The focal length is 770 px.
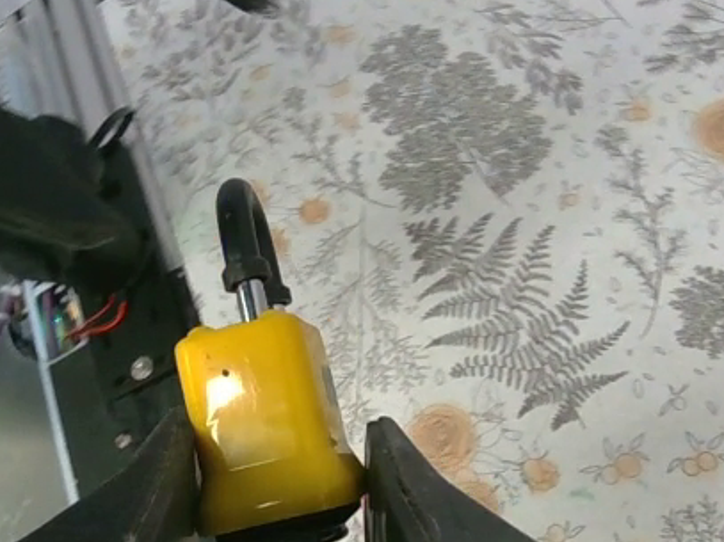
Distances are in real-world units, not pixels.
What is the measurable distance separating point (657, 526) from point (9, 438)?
42.1 centimetres

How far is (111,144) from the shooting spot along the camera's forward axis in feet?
1.914

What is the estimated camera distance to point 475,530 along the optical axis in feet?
0.284

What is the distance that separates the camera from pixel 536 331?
0.444m

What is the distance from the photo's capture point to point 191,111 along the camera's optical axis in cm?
58.3

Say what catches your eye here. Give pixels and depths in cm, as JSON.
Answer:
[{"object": "padlock", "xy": [264, 411], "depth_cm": 12.4}]

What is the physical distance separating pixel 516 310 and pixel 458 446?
86 mm

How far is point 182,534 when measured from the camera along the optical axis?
0.270 ft

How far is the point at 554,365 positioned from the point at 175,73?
36.6cm

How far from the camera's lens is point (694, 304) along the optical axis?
1.394ft

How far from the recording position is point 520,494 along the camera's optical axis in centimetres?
41.3

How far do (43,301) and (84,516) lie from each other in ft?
1.687

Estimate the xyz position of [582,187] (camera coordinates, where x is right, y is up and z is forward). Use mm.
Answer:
(127, 48, 468)

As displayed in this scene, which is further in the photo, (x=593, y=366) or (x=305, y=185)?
(x=305, y=185)

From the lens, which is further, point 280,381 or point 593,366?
point 593,366

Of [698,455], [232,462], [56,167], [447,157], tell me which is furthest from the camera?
[447,157]

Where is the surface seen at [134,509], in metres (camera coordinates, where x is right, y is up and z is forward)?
(-0.028, -0.029, 0.089)

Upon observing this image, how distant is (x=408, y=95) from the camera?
0.528m
